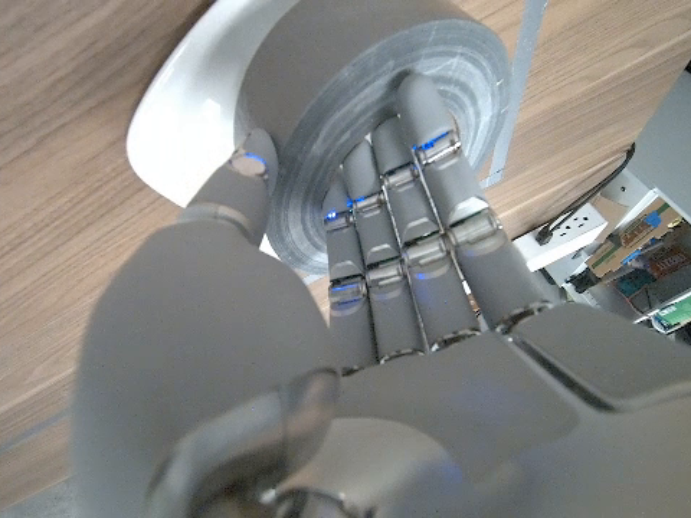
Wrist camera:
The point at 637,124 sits 43.9cm from the camera.
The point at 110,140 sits 19.4cm from the camera.
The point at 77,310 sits 29.0cm from the camera.
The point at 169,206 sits 24.7cm from the camera.
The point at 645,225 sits 142.6cm from the camera.
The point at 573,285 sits 208.3cm from the camera.
